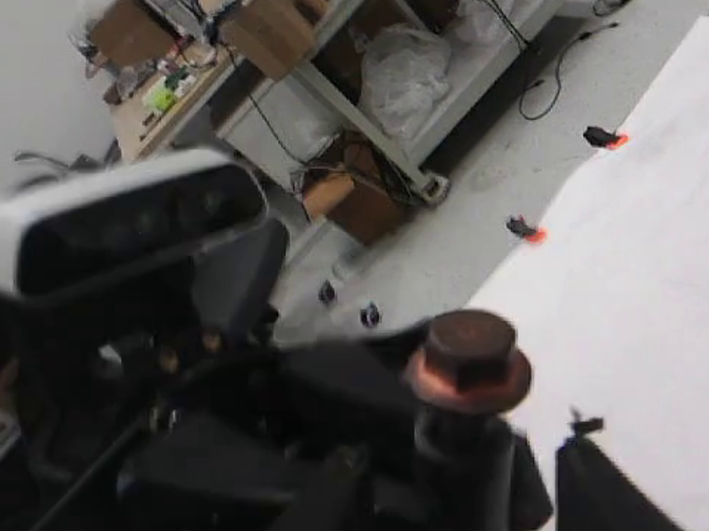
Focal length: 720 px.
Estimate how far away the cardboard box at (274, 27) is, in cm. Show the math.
Actual size ≈ 22.4 cm
Opposite edges: (248, 59), (294, 3)
Size in pixels = √((294 - 248)² + (59 - 3)²) = 72 px
Distance from the camera = focal length × actual size / size in pixels = 720 × 22.4 / 72 = 224.0 cm
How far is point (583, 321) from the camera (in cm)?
60.4
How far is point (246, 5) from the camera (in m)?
2.150
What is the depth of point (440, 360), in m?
0.118
